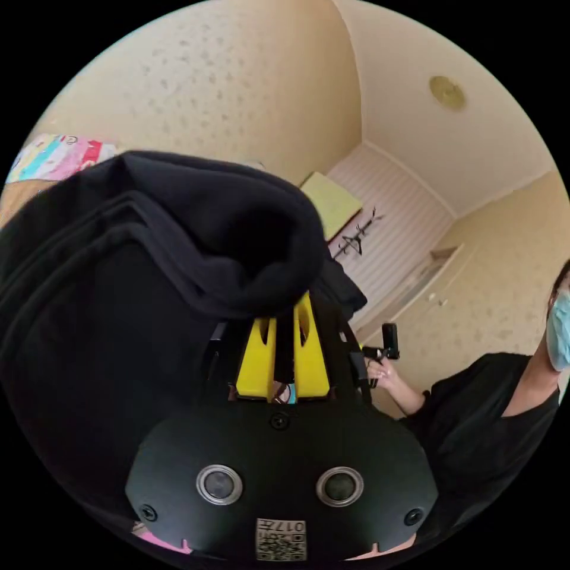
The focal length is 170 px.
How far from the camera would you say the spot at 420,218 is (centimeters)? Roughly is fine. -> approx. 248 cm
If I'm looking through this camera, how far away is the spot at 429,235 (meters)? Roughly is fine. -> approx. 2.46 m
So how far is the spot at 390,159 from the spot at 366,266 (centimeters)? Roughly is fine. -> approx. 247 cm
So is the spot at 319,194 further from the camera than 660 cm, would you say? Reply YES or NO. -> NO
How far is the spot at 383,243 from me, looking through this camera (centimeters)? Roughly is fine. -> approx. 281 cm
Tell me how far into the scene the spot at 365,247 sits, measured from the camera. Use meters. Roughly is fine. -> approx. 2.92 m
